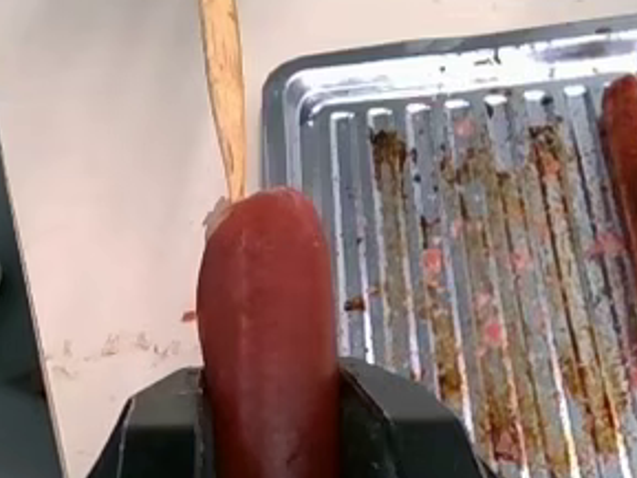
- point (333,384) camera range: 3.5 inches
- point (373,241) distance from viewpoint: 10.4 inches
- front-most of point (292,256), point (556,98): point (292,256)
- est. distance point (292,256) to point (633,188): 7.4 inches
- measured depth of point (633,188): 10.0 inches
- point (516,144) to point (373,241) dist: 2.2 inches
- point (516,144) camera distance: 11.0 inches
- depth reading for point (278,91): 11.3 inches
